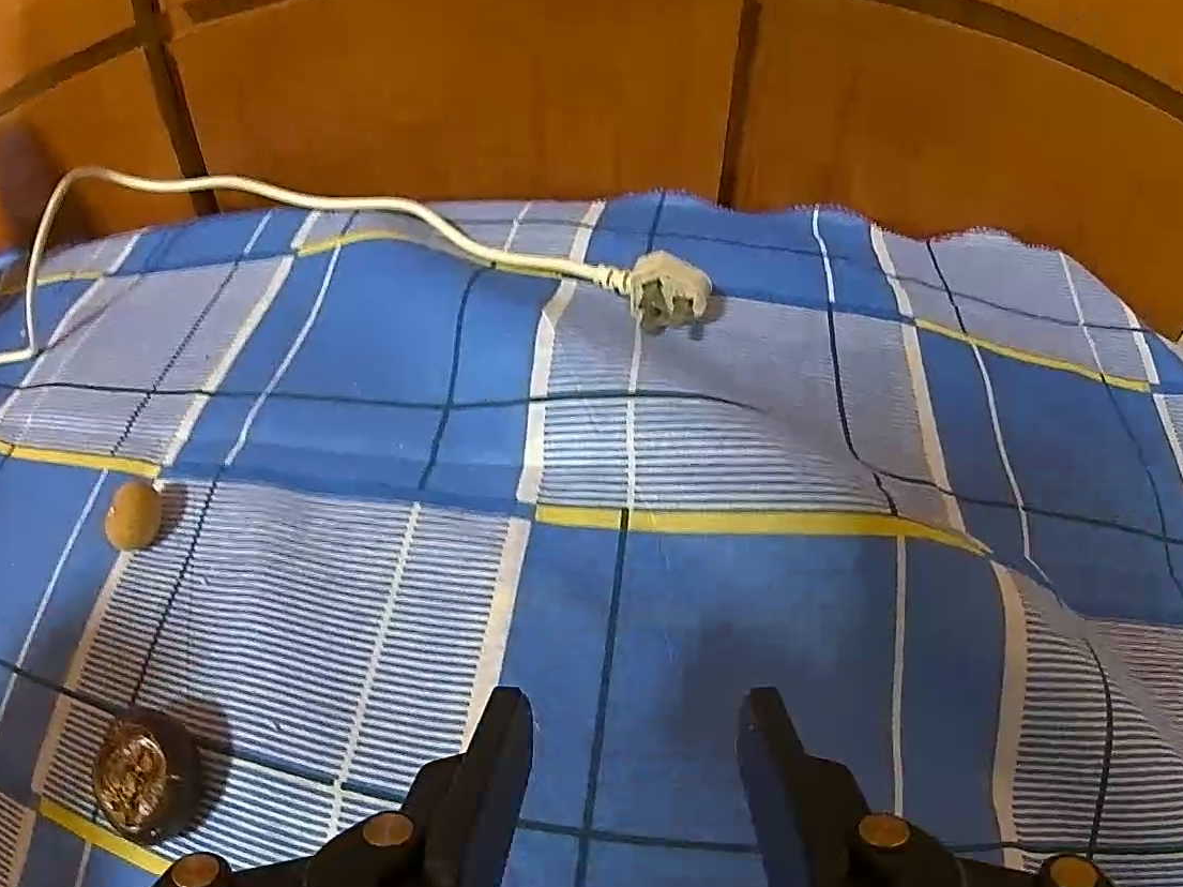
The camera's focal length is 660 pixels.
Quick check: width of the loose plug, in centimetres?
3.9
